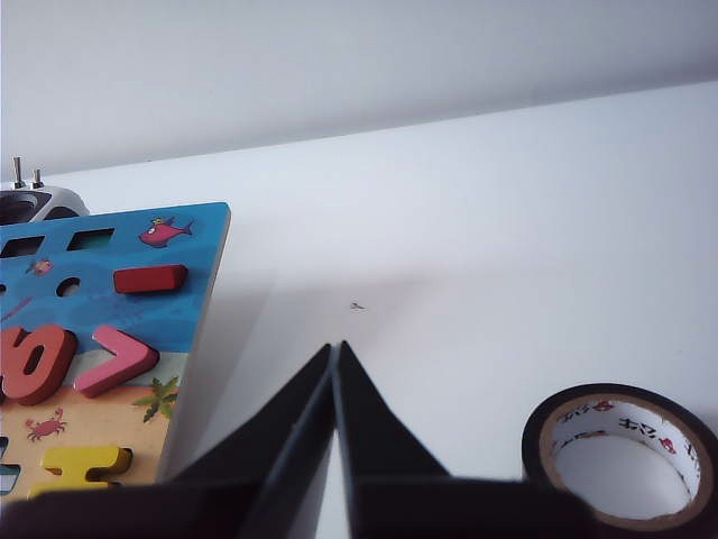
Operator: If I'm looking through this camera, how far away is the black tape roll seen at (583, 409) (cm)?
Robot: It's roughly 19.0 cm from the lens.
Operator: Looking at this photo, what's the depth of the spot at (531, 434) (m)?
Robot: It's about 0.183 m away.
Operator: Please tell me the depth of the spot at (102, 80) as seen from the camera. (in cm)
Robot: About 52.5 cm from the camera.
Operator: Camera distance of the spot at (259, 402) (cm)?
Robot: Somewhere near 24.5 cm.
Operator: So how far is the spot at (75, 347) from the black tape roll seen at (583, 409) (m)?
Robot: ~0.225 m
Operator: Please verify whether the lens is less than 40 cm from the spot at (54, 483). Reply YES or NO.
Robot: YES
